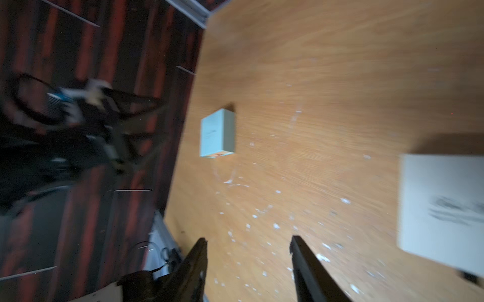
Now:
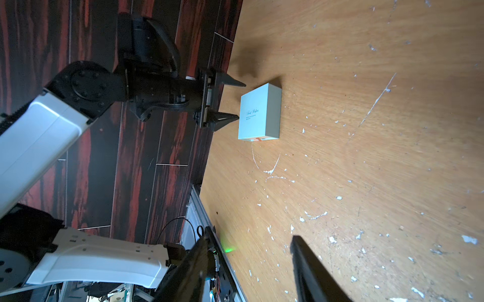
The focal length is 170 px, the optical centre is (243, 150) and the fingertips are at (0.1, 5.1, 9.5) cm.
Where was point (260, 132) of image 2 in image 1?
[218, 148]
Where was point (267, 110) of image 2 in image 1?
[223, 130]
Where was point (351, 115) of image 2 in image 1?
[280, 129]
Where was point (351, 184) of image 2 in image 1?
[284, 179]
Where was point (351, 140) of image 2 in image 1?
[281, 147]
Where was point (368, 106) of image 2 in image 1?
[289, 122]
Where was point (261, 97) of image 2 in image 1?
[218, 119]
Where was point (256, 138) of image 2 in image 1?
[216, 154]
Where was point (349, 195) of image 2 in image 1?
[283, 188]
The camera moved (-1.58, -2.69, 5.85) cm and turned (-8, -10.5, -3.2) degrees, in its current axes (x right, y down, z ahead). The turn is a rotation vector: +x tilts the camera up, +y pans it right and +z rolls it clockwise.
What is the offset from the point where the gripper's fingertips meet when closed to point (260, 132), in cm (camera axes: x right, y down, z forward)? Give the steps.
Match in image 1: (218, 148)
Lens distortion: small
Without the rotation = (218, 148) rotated by (8, 10.5, 3.2) degrees = (250, 124)
Parallax in x = 250 − 260 = -10 px
Pixels from centre = 250 − 243 = 7 px
Depth = (focal length × move right − pixels from centre × move ahead) ÷ parallax = (170 × (-1.58) − 7 × 5.85) ÷ (-10) = (-268.6 − 40.95) ÷ (-10) = -309.55 ÷ (-10) = 31.0 cm
Right of the camera ≈ 3.2 cm
Down from the camera ≈ -3.0 cm
Offset = (right, down, depth) − fingertips = (3.2, -3.0, 31.0) − (0.1, 5.1, 9.5) = (3.1, -8.1, 21.5) cm
Between the fingers? no
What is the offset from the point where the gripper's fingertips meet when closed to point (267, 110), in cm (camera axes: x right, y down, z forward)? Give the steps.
Match in image 1: (223, 130)
Lens distortion: small
Without the rotation = (223, 130) rotated by (8, 10.5, 3.2) degrees = (256, 105)
Parallax in x = 256 − 267 = -11 px
Pixels from centre = 256 − 243 = 13 px
Depth = (focal length × move right − pixels from centre × move ahead) ÷ parallax = (170 × (-1.58) − 13 × 5.85) ÷ (-11) = (-268.6 − 76.05) ÷ (-11) = -344.65 ÷ (-11) = 31.3 cm
Right of the camera ≈ 4.5 cm
Down from the camera ≈ -6.8 cm
Offset = (right, down, depth) − fingertips = (4.5, -6.8, 31.3) − (0.1, 5.1, 9.5) = (4.4, -11.9, 21.8) cm
Between the fingers? no
